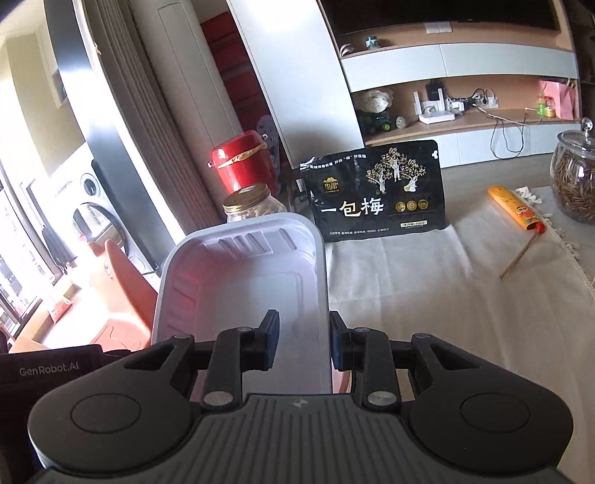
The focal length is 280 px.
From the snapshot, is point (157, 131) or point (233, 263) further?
point (157, 131)

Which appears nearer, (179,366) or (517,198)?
(179,366)

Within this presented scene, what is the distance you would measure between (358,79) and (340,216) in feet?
3.90

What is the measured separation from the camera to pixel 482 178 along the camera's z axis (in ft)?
4.25

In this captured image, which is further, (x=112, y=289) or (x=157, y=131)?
(x=157, y=131)

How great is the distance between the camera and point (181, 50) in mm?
1098

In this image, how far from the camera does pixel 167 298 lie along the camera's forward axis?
158 millimetres

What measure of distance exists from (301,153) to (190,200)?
2.276ft

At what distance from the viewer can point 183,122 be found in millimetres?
1348

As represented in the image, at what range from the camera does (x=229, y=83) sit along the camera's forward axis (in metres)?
1.56

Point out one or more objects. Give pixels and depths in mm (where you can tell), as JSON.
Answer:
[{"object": "orange packet", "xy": [515, 206], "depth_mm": 398}, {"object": "wooden stick", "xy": [518, 258], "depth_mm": 325}, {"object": "black snack bag", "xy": [379, 190], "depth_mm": 448}, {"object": "seed jar", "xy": [575, 186]}]

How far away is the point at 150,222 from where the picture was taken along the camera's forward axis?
1.44 m

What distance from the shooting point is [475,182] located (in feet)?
4.22

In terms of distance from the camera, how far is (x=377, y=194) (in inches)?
17.88

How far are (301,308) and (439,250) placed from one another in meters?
0.34

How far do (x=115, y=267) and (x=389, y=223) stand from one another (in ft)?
2.01

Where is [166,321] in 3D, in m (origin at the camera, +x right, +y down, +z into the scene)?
(-0.083, 0.043, 0.154)

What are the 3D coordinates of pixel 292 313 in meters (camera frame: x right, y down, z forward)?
(-0.005, 0.037, 0.164)
